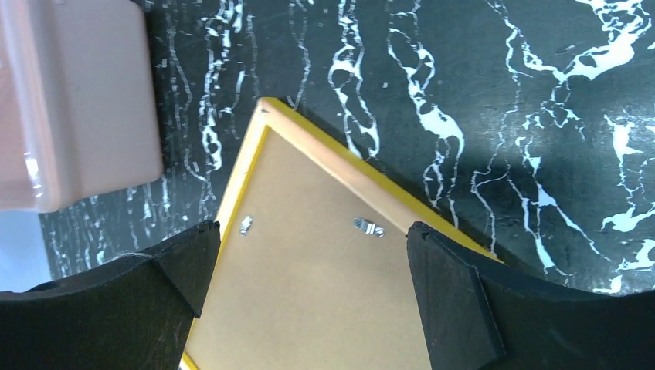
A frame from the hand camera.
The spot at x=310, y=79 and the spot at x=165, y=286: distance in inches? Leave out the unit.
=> 7.5
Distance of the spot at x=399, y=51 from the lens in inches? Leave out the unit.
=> 8.2
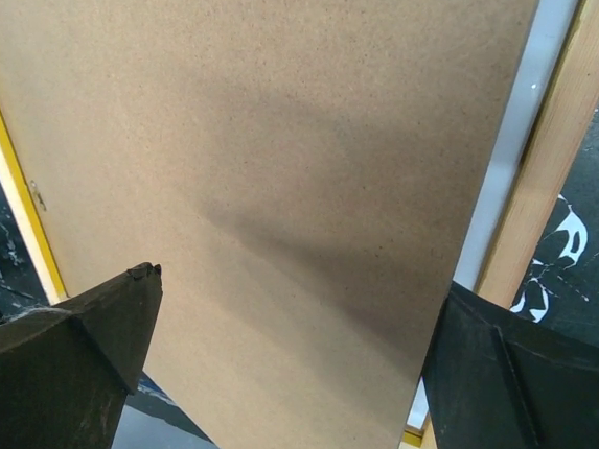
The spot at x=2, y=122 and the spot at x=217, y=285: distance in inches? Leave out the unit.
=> 6.3
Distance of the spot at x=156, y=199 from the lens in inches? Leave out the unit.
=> 7.1
